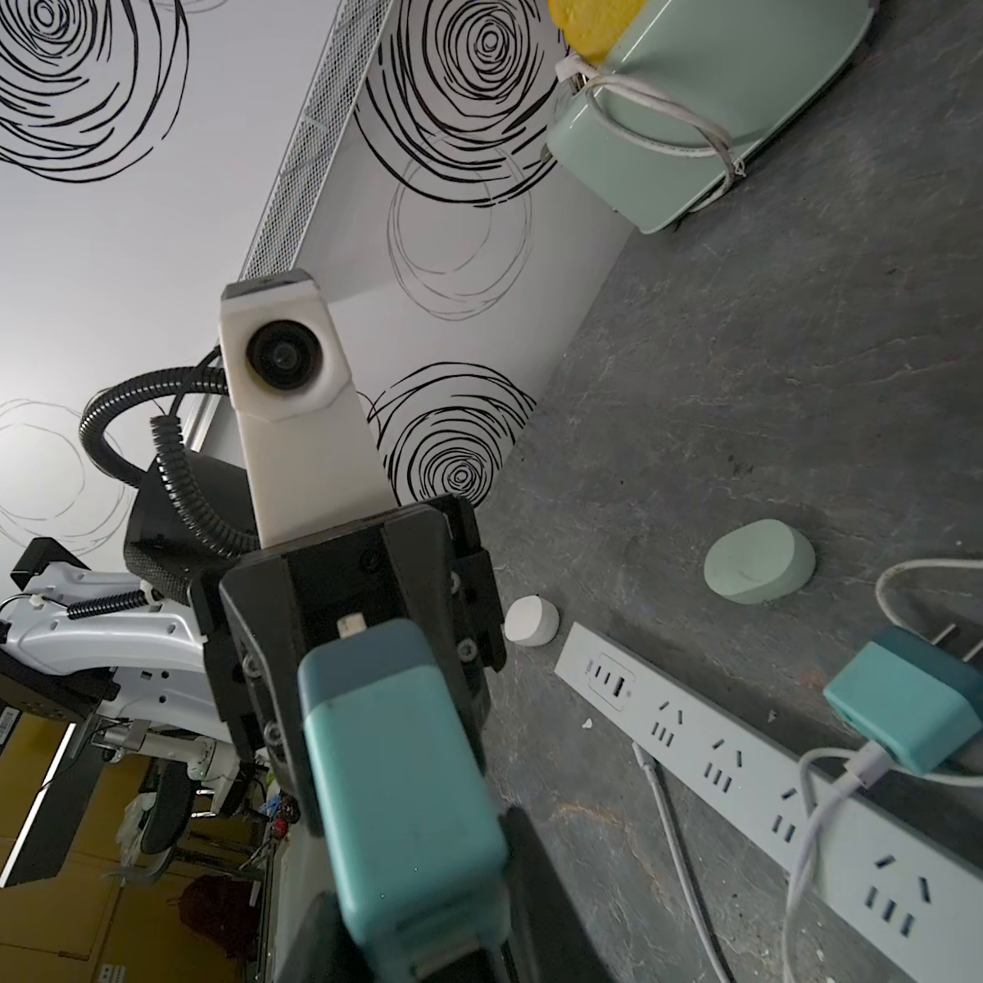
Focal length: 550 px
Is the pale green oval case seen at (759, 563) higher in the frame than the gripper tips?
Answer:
Yes.
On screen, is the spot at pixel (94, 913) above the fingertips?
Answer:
No.
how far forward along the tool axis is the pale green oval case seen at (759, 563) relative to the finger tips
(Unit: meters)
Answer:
0.239 m.
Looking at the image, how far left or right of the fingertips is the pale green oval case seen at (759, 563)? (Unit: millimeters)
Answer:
Right by 213 mm.
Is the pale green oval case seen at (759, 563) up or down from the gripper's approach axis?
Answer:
Down.
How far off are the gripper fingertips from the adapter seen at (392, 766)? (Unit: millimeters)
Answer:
14 mm.
